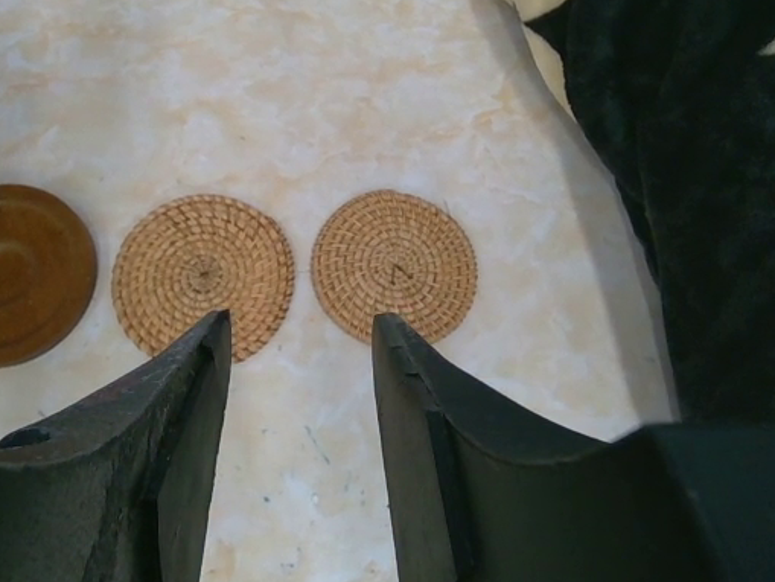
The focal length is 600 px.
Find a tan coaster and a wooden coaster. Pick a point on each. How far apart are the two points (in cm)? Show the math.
Tan coaster: pixel (389, 253), depth ~ 36.1 cm
Wooden coaster: pixel (0, 268), depth ~ 34.7 cm
Offset in the image plane ~ 22.9 cm
Depth offset = 36.1 - 34.7 = 1.4 cm
Distance = sqrt(offset in the image plane**2 + depth offset**2) = sqrt(22.9**2 + 1.4**2) = 22.9 cm
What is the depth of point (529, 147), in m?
0.392
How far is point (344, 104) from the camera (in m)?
0.399
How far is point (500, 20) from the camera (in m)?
0.426
